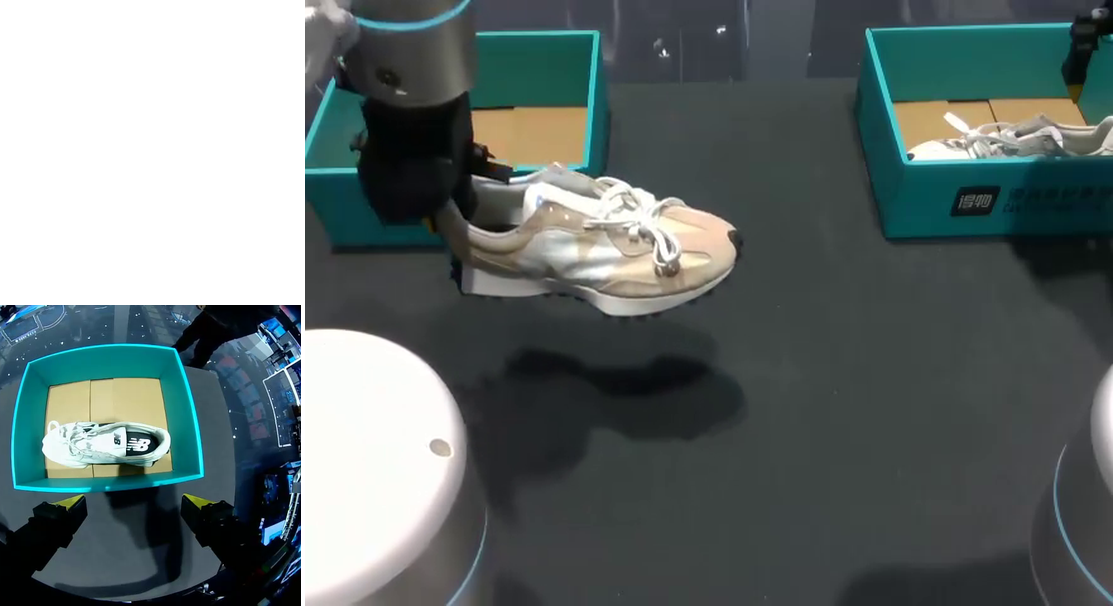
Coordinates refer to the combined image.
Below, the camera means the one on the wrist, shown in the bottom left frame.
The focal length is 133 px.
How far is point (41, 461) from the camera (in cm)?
29.6
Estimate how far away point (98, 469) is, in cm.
32.8
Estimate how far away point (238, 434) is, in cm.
124.2
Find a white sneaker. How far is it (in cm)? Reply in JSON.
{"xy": [106, 443], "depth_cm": 24.0}
